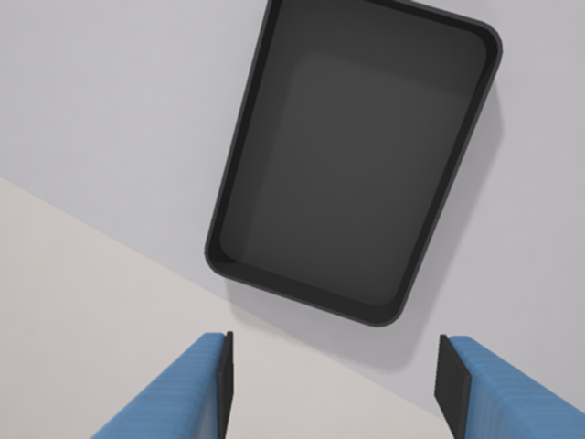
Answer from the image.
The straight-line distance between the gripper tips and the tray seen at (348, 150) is 12 inches.
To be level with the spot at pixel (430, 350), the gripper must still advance 12 inches.
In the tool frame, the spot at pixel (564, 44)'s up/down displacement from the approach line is 3 inches up.
